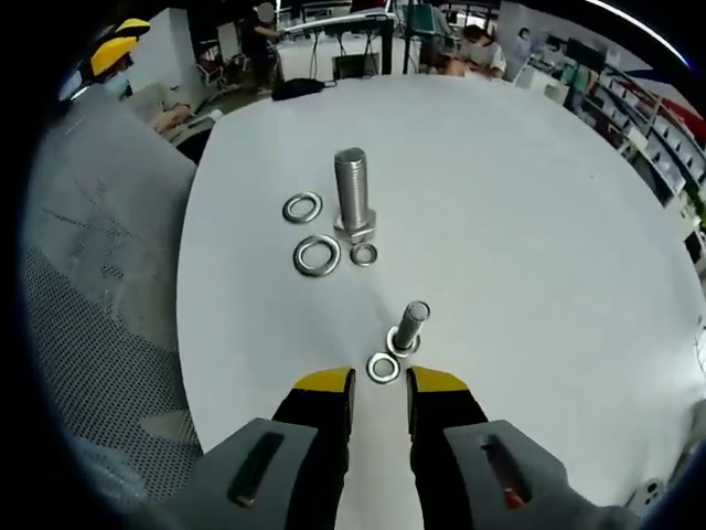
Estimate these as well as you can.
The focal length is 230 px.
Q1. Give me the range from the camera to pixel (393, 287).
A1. From the look of it, pixel (393, 287) is 155 millimetres from the camera.

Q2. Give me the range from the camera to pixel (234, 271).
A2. From the look of it, pixel (234, 271) is 165 millimetres from the camera.

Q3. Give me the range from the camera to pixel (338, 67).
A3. From the look of it, pixel (338, 67) is 1454 millimetres from the camera.

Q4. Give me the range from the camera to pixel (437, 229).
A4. From the look of it, pixel (437, 229) is 179 millimetres from the camera.

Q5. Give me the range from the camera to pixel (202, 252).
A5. From the look of it, pixel (202, 252) is 176 millimetres from the camera.

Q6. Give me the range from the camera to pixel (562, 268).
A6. From the look of it, pixel (562, 268) is 158 millimetres from the camera.

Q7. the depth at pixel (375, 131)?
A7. The estimated depth of pixel (375, 131) from the camera is 263 millimetres.

